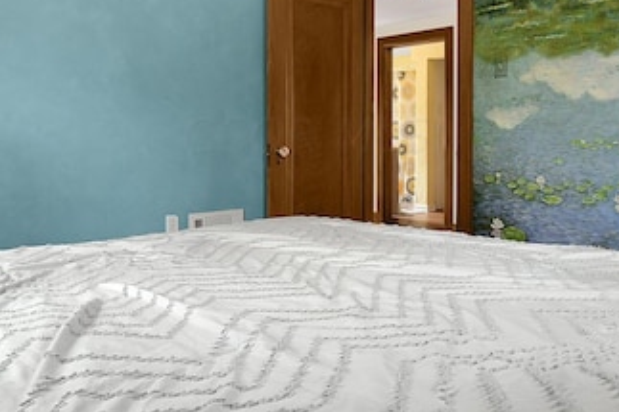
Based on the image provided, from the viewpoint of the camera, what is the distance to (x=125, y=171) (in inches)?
118

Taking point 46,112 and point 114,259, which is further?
point 46,112

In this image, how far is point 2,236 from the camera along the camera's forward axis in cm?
262

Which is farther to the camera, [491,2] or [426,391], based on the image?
[491,2]

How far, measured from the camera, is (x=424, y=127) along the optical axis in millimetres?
8256

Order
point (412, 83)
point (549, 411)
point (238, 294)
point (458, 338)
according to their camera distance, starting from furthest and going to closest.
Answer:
point (412, 83) > point (238, 294) > point (458, 338) > point (549, 411)

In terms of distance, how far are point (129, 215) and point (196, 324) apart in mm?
2258

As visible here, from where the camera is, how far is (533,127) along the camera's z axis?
3.11m

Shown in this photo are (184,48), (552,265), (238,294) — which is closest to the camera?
(238,294)

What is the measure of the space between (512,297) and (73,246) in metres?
1.28

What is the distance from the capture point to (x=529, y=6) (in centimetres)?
305

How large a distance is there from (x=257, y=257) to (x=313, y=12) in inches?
105

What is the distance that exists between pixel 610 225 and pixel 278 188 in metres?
1.95

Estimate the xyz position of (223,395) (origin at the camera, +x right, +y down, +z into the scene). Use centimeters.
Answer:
(-10, 22, 68)

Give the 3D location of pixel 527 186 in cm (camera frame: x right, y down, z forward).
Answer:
(126, -13, 317)

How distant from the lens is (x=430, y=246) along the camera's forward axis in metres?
1.81

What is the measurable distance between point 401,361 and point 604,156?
2.56m

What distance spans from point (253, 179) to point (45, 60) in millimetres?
1442

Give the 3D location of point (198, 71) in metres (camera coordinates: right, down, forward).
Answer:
(-0.68, -0.83, 3.23)

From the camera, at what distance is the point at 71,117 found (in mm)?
2766

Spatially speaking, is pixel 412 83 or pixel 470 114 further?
pixel 412 83

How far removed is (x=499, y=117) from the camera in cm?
326

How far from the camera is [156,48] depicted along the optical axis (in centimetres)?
303
